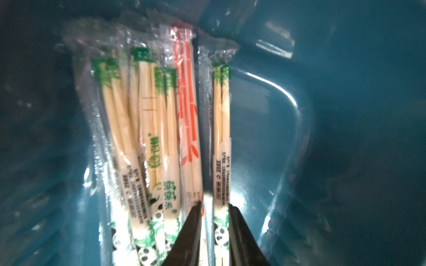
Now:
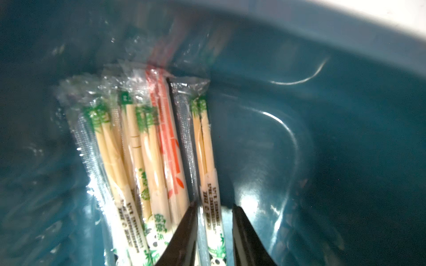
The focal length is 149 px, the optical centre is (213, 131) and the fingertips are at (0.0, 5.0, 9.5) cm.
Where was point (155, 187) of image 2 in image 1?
[168, 153]
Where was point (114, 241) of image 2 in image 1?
[112, 212]
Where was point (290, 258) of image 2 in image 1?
[280, 243]
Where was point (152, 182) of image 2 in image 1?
[164, 147]
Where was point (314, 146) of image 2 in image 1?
[314, 118]
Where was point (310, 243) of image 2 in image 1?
[299, 229]
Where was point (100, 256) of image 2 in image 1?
[93, 232]
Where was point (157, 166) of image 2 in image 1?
[171, 131]
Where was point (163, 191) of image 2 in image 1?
[176, 158]
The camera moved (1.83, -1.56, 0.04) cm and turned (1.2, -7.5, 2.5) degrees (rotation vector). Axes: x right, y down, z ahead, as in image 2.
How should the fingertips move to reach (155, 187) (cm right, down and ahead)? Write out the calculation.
Match in image 1: (168, 153)
Lens distortion: small
Without the rotation = (168, 153) rotated by (-1.2, 7.5, -2.5) degrees = (189, 157)
Disparity in x = 189 − 155 = 34 px
Pixels from centre = 189 − 213 = -24 px
Depth = (focal length × move right − pixels from centre × move ahead) ÷ disparity = (149 × 1.83 − (-24) × 0.04) ÷ 34 = (272.67 − (-0.96)) ÷ 34 = 273.63 ÷ 34 = 8.0 cm
Right of the camera = (x − centre x) × depth ÷ focal length = (155 − 213) × 8.0 ÷ 149 = -3.1 cm
Down from the camera = (y − centre y) × depth ÷ focal length = (187 − 131) × 8.0 ÷ 149 = 3.0 cm
Offset = (right, down, depth) − fingertips = (-3.1, 3.0, 8.0) − (0.0, 5.0, 9.5) = (-3.1, -2.0, -1.5) cm
Would closing now pinch that exact spot? no
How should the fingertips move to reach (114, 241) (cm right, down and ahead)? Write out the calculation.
Match in image 1: (112, 212)
Lens distortion: small
Without the rotation = (112, 212) rotated by (-1.2, 7.5, -2.5) degrees = (141, 214)
Disparity in x = 141 − 114 = 27 px
Pixels from centre = 141 − 213 = -72 px
Depth = (focal length × move right − pixels from centre × move ahead) ÷ disparity = (149 × 1.83 − (-72) × 0.04) ÷ 27 = (272.67 − (-2.88)) ÷ 27 = 275.55 ÷ 27 = 10.2 cm
Right of the camera ≈ -6.8 cm
Down from the camera ≈ 7.1 cm
Offset = (right, down, depth) − fingertips = (-6.8, 7.1, 10.2) − (0.0, 5.0, 9.5) = (-6.8, 2.1, 0.7) cm
Would closing now pinch that exact spot? no
